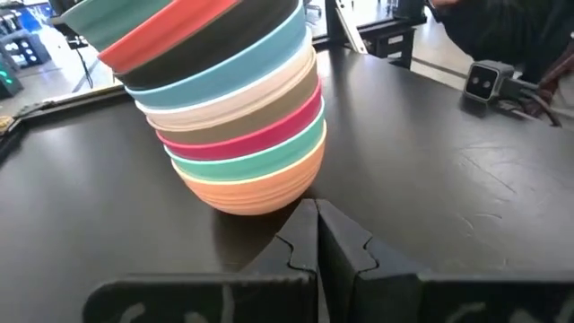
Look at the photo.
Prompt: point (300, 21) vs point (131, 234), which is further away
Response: Point (131, 234).

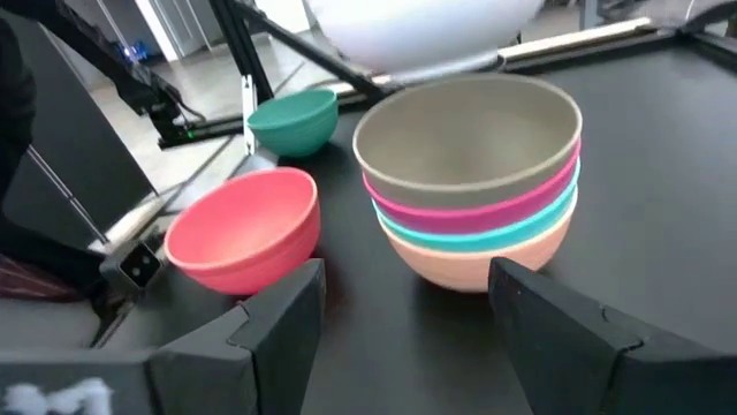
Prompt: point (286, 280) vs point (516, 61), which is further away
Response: Point (516, 61).

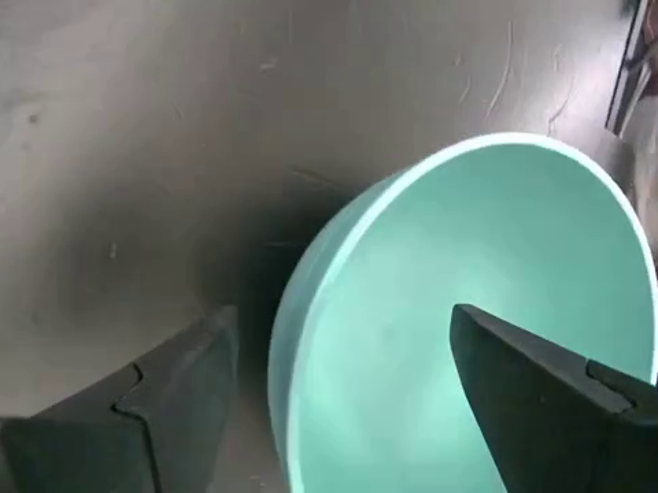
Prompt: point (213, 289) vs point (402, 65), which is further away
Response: Point (402, 65).

